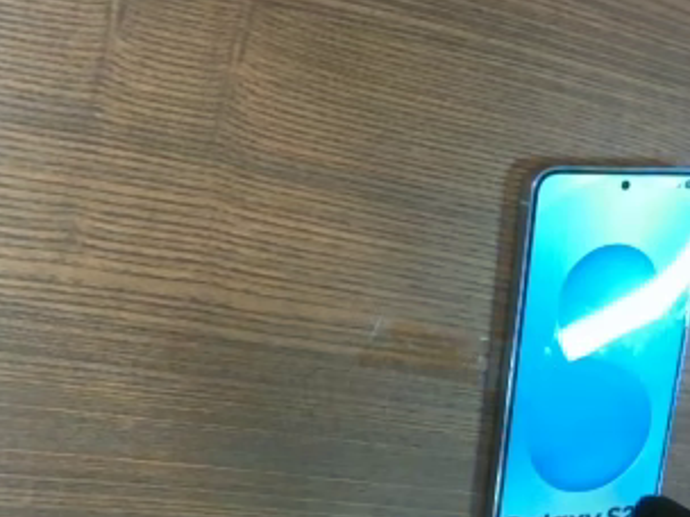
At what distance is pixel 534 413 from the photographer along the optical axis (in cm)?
26.9

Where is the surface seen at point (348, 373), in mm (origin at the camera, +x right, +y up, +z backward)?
(1, -39, -251)

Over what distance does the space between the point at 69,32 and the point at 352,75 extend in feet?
0.278

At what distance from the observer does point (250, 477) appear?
0.247m

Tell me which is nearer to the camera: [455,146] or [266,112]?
[266,112]

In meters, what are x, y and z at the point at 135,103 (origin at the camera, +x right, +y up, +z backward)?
(-0.061, 0.045, -0.211)

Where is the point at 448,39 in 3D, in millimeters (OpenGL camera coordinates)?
(32, 69, -237)

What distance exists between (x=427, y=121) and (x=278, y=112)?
0.049m

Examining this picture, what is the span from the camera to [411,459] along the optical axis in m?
0.266

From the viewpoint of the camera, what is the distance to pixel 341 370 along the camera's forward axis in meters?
0.249

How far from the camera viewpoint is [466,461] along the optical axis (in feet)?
0.896

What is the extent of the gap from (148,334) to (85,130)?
65mm

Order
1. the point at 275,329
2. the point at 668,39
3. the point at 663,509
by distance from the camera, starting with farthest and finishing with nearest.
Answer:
the point at 668,39
the point at 275,329
the point at 663,509

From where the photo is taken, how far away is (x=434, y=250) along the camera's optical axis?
251mm

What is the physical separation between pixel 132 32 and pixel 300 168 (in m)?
0.064

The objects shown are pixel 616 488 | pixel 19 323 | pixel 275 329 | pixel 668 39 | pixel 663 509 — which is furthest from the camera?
pixel 616 488

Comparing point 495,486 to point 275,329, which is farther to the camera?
point 495,486

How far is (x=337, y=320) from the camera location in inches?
9.66

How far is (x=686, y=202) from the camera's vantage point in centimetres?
26.8

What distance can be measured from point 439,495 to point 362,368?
0.200 ft

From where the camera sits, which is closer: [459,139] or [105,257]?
[105,257]

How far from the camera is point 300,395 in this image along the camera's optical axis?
0.247 meters

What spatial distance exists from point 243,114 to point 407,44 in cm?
5.6
